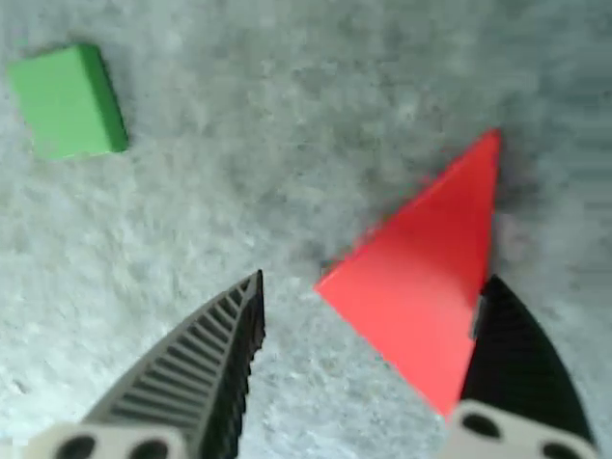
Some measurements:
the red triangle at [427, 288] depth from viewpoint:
13.5 cm
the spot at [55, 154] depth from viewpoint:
16.6 cm
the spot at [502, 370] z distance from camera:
8.9 cm
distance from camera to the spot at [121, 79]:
14.8 cm
